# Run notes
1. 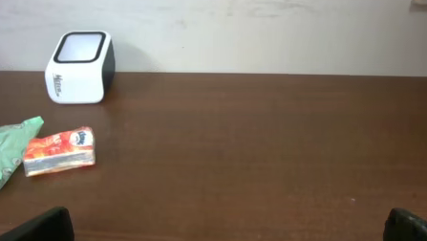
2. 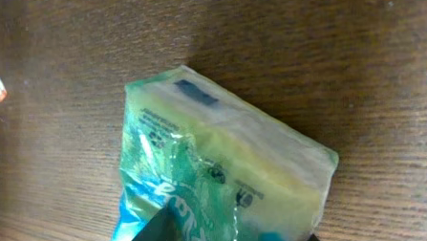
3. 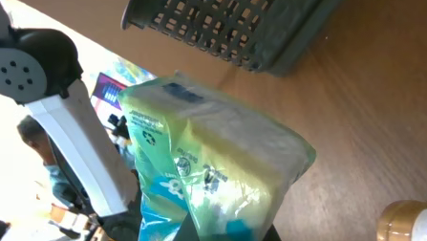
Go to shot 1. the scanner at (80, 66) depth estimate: 496 mm
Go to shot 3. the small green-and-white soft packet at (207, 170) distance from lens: 74 mm
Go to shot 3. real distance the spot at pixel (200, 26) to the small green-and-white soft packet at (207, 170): 442 mm
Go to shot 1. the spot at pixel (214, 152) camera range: 404 mm
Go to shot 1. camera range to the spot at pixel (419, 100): 521 mm
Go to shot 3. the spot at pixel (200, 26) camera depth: 485 mm
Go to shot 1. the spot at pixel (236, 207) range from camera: 323 mm
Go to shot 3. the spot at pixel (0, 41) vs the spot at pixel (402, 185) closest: the spot at pixel (402, 185)
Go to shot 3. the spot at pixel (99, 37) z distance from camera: 910 mm
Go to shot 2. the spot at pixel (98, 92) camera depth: 117 mm
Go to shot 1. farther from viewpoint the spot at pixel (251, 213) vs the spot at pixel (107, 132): the spot at pixel (107, 132)
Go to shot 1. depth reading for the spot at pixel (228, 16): 572 mm
